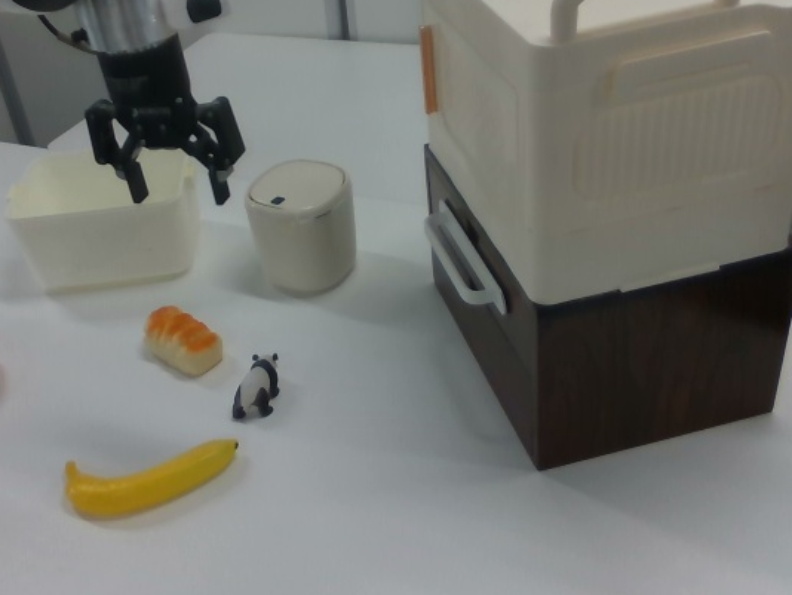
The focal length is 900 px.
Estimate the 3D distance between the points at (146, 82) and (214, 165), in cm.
10.0
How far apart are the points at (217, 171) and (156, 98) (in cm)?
9.2
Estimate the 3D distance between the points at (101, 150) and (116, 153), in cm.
1.7
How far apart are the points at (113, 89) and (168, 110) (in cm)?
5.2
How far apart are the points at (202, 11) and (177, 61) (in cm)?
5.0
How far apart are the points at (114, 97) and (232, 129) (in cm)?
10.8
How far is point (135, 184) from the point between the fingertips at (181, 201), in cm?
4.8
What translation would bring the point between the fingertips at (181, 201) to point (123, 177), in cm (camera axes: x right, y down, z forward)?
-5.7, -2.3, -0.1
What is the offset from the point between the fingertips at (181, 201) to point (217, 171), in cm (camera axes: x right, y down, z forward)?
4.0, -2.6, -4.2
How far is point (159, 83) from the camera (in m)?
0.79
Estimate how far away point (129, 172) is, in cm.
87.6
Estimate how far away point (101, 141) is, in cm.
86.3
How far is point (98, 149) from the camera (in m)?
0.87
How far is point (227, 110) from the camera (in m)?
0.82
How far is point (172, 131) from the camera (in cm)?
82.1
